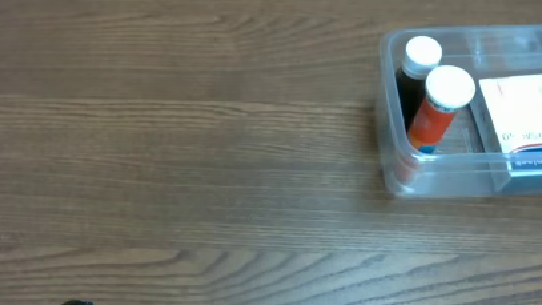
<question>How much distance lies between the surface at <274, 271> and the surface at <514, 156>, point to point?</question>
<answer>0.222 meters</answer>
<question>Where along the depth axis is the surface at <402, 145>, counting from the camera?</question>
<answer>0.323 meters</answer>
<question>camera to the surface at <306, 235> distance pls</question>
<answer>0.392 meters</answer>
<question>The surface at <274, 271> — depth?</question>
<answer>0.377 meters</answer>
<question>What's the camera's distance to the surface at <514, 156>?</question>
<answer>0.335 meters</answer>
